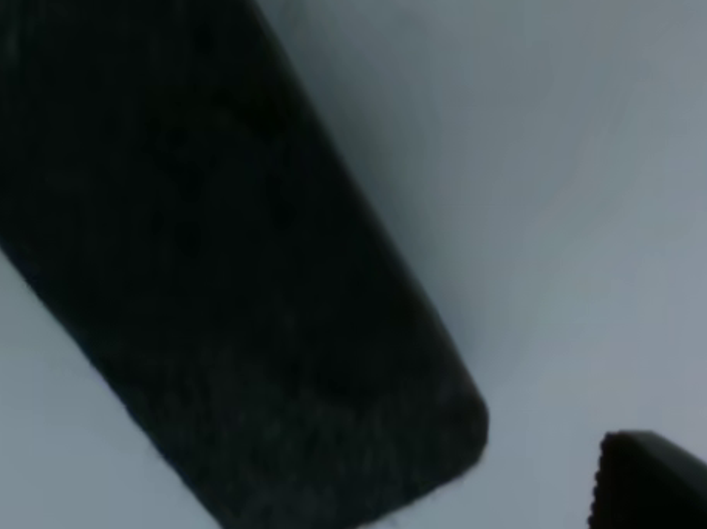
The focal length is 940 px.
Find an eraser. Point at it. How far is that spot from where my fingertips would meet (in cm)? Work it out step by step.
Where the fingertips would meet: at (275, 468), depth ≈ 12.4 cm
Eraser: at (181, 204), depth ≈ 13.8 cm
Ahead = object depth - fingertip depth = 13.8 - 12.4 = 1.4 cm
Right of the fingertips ≈ -1.3 cm
Down from the fingertips ≈ -3.5 cm
Distance = √(ahead² + right² + down²) = √(1.4² + (-1.3)² + (-3.5)²) = 4.0 cm
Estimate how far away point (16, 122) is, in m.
0.13
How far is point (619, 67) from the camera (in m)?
0.16
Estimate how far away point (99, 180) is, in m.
0.14
